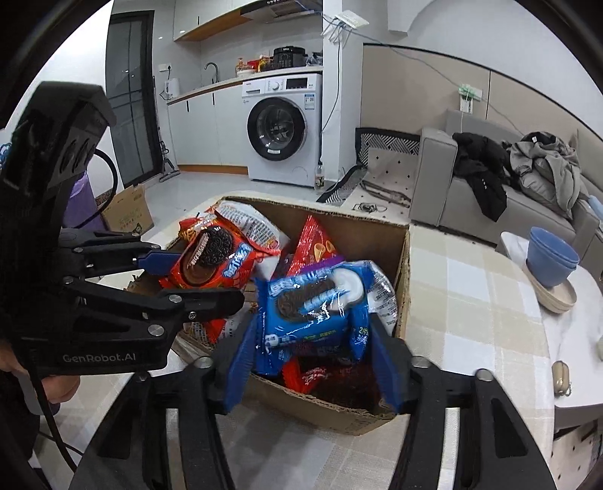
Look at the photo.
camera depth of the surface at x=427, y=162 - 119.6cm
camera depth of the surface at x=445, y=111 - 159.3cm
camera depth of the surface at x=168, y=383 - 6.0cm
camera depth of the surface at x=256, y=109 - 159.2cm
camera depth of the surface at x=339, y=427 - 13.9cm
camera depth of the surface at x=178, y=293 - 10.8cm
